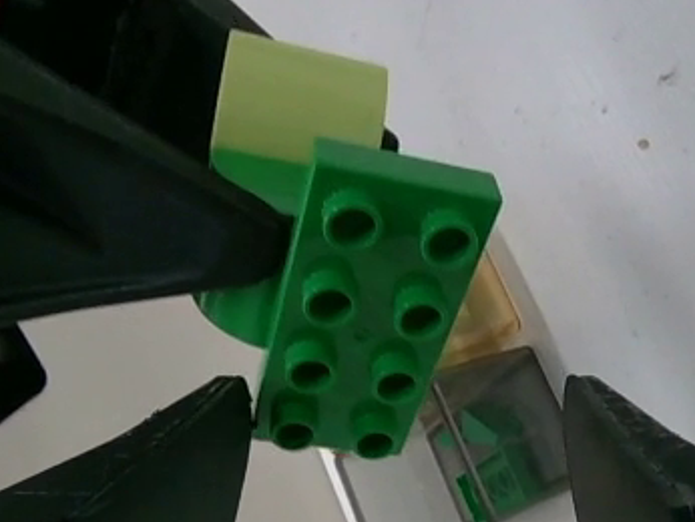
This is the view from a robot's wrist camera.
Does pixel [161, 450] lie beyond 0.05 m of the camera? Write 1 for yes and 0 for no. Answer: 1
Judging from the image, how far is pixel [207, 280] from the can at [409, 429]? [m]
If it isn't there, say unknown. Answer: unknown
